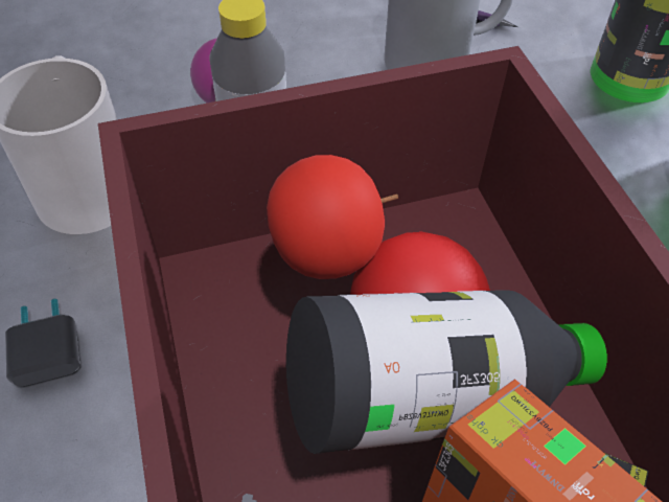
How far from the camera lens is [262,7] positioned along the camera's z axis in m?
0.46

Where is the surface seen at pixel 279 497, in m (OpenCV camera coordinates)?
(-0.030, 0.135, 0.387)

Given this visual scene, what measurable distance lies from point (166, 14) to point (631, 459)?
541mm

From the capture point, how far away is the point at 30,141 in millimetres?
430

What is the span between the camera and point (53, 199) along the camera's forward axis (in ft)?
1.55

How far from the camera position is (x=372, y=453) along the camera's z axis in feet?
1.32

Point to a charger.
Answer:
[41, 347]

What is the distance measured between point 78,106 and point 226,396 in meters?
0.24

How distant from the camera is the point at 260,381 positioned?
0.43m

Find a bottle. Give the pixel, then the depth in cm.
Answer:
(422, 362), 28.3 cm

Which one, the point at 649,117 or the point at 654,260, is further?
the point at 649,117

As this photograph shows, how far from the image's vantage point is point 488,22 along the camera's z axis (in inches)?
24.03

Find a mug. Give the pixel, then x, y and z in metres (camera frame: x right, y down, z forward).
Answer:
(64, 153), at (-0.170, -0.061, 0.442)

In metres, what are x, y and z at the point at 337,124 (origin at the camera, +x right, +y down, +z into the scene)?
(0.002, -0.078, 0.436)

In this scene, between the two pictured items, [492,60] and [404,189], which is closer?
[492,60]

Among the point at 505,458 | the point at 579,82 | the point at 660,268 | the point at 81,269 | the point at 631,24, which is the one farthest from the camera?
the point at 579,82

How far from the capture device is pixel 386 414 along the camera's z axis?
280 mm

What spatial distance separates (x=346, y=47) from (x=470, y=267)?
330 millimetres

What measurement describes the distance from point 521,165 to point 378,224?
0.14m

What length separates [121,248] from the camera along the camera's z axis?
34.4 centimetres
